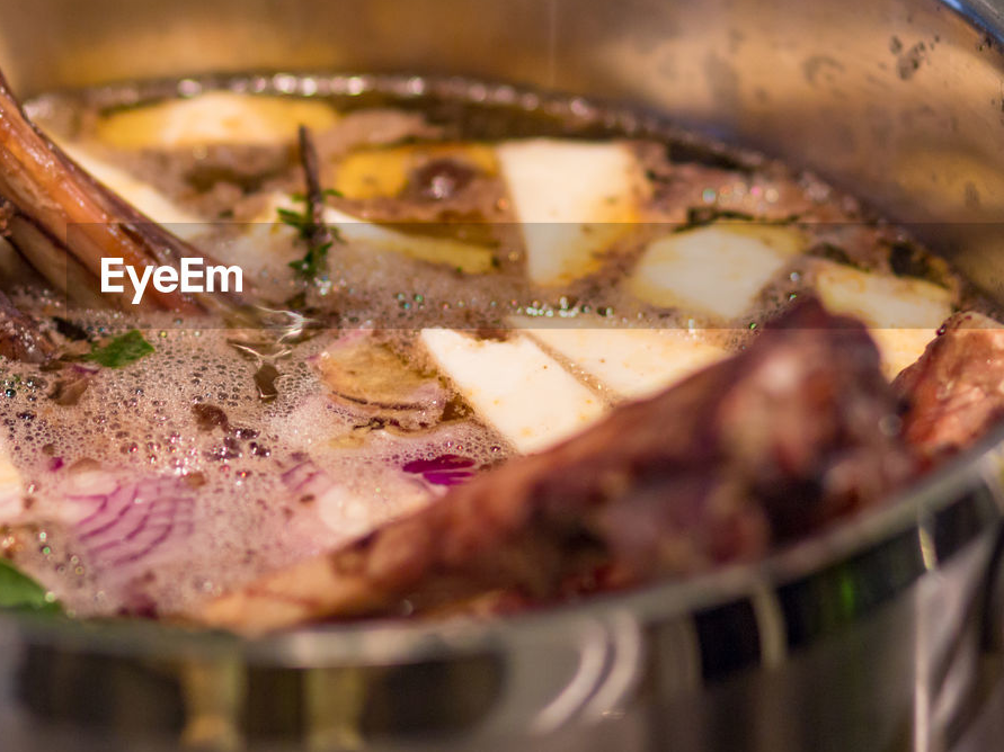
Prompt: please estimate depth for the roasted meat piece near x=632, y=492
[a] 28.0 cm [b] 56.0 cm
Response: a

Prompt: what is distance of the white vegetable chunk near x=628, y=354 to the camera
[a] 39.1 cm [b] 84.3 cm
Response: a

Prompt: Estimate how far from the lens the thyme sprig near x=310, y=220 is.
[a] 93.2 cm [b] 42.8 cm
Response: b

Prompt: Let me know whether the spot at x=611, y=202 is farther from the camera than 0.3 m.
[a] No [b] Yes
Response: b

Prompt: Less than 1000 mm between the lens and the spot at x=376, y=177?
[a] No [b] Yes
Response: b

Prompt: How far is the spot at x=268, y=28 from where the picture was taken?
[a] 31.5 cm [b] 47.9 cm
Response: b

